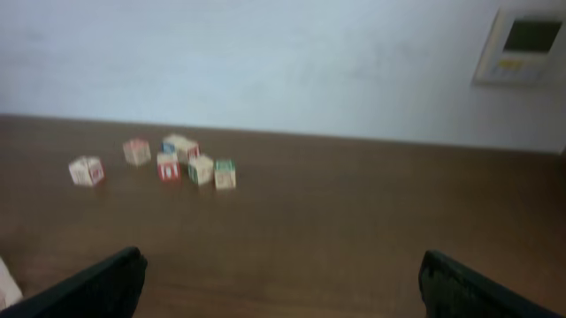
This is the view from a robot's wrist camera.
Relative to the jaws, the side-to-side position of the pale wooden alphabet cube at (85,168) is 28 cm to the left.
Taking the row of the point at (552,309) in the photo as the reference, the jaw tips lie above it.
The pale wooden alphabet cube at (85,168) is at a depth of 41 cm.
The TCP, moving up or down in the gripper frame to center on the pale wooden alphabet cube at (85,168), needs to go 11 cm down.
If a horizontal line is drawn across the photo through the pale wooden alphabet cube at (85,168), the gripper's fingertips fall below it.
